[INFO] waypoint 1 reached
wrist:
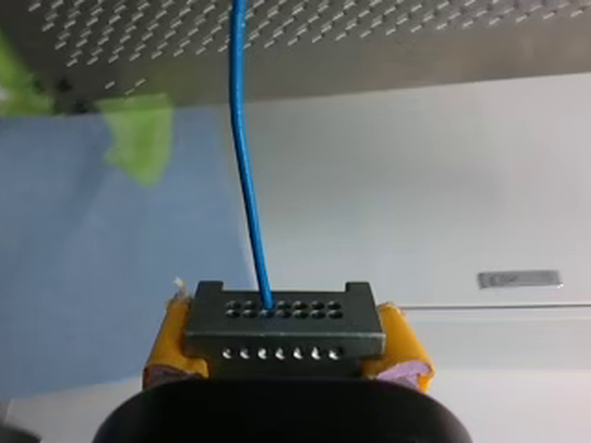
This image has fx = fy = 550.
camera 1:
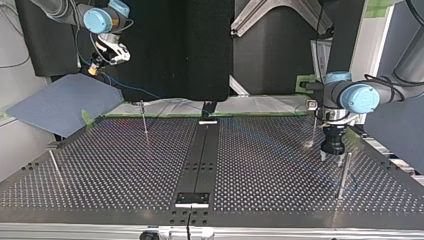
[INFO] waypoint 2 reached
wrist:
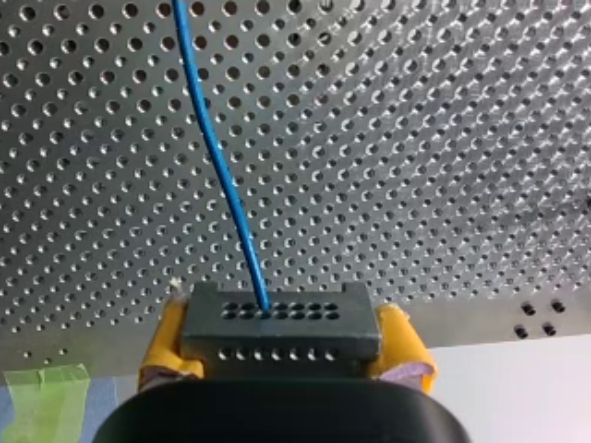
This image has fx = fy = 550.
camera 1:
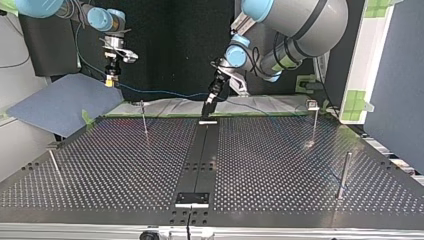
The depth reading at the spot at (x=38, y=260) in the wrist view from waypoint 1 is 78.4 centimeters.
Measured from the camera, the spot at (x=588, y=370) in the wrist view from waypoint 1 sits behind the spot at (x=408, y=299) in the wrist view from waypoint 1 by 14.0 centimeters.
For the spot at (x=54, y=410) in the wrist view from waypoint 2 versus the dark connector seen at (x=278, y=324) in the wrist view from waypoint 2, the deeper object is the spot at (x=54, y=410) in the wrist view from waypoint 2.
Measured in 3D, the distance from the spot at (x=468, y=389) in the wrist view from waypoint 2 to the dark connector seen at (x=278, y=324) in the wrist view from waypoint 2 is 87.2 centimeters.
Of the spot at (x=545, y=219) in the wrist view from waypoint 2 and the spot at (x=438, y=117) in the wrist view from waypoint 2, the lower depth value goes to the spot at (x=438, y=117) in the wrist view from waypoint 2.
